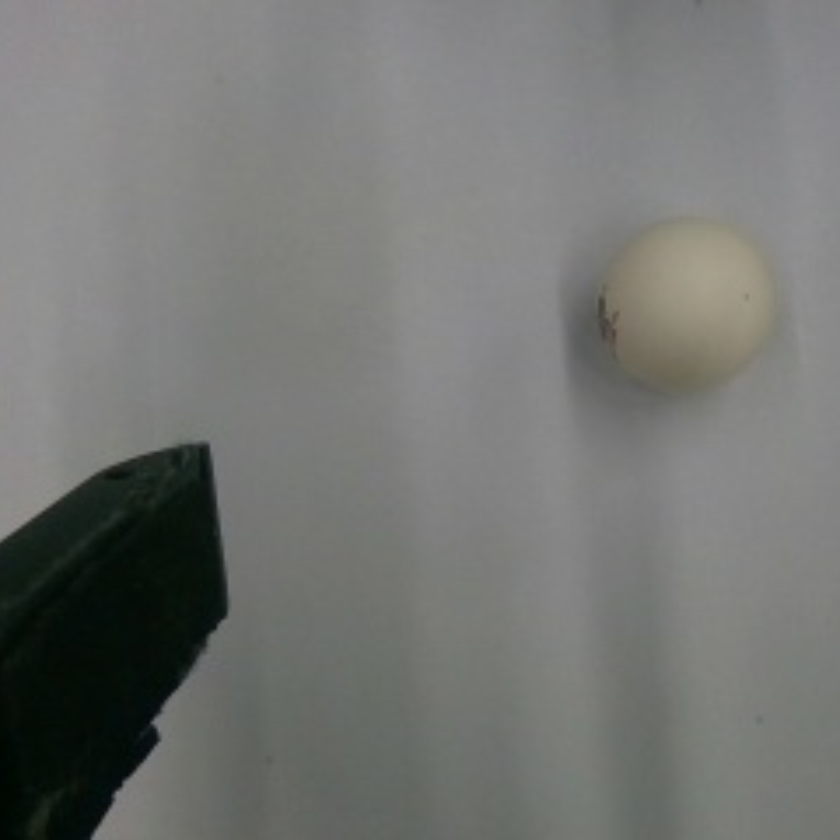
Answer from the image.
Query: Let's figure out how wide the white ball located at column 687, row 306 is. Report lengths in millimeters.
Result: I'd put it at 38 mm.
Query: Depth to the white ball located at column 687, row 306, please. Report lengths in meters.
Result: Approximately 0.164 m.
